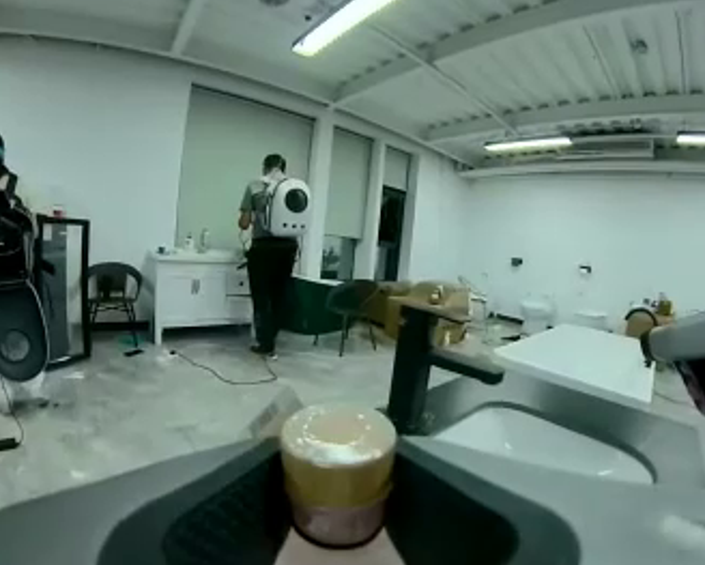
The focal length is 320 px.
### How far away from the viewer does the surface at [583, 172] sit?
~4.09 metres.

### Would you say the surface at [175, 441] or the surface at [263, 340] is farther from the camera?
The surface at [263, 340].

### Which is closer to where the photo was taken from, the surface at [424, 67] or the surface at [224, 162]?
The surface at [424, 67].

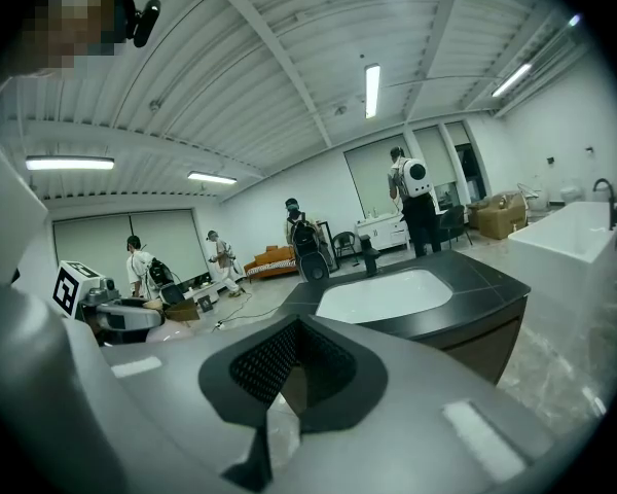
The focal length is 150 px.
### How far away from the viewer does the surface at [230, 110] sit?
~1.50 metres.

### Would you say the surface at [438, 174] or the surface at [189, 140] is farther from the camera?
The surface at [438, 174].

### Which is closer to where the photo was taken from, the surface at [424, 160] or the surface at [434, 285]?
The surface at [434, 285].

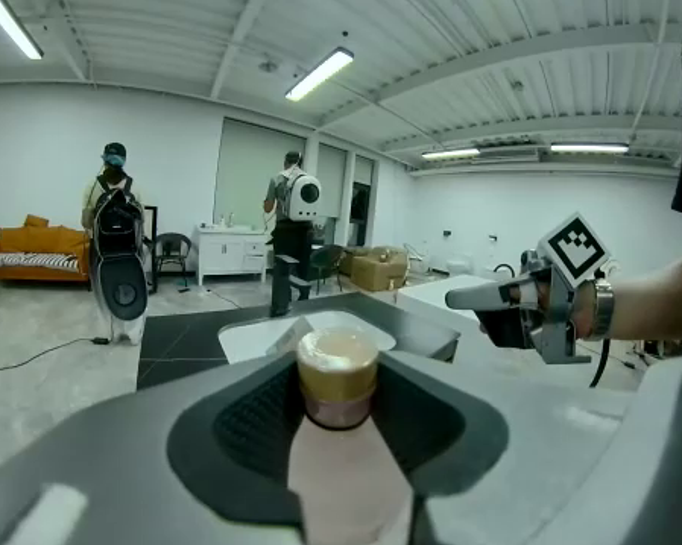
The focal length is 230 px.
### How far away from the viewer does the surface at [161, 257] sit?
~2.55 metres.

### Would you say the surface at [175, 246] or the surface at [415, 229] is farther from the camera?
The surface at [415, 229].

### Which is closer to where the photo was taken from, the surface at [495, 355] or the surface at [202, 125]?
The surface at [495, 355].

